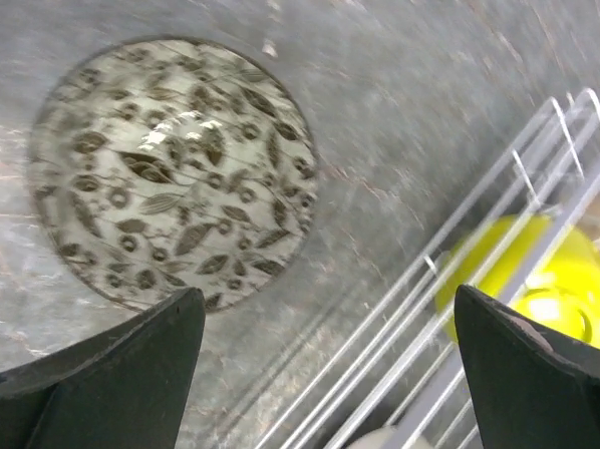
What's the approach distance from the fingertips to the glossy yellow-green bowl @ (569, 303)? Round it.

Roughly 4 cm.

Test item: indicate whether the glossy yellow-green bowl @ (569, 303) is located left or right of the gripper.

From what I can see, right.

